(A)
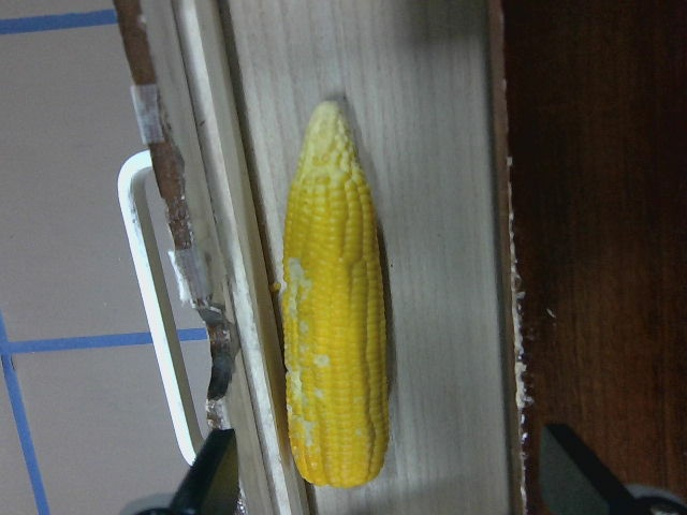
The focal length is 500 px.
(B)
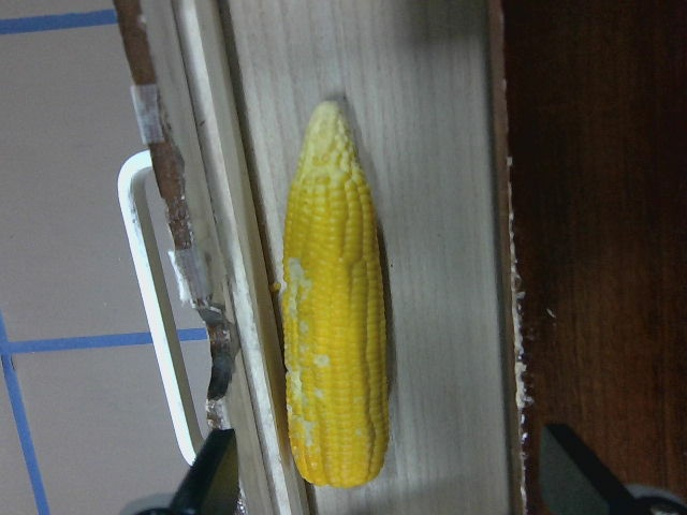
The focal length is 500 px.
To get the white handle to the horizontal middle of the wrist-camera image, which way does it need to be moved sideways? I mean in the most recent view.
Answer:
Right.
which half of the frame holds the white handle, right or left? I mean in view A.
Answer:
Left.
